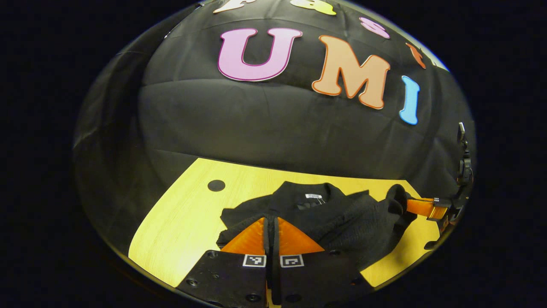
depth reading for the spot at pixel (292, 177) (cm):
45.9
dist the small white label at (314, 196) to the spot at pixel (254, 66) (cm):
50.5
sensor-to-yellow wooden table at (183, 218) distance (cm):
22.0
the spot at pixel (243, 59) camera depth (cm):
34.0
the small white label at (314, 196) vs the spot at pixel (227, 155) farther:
spot at pixel (227, 155)
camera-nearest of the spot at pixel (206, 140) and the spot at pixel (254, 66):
spot at pixel (254, 66)
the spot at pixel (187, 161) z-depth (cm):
48.8
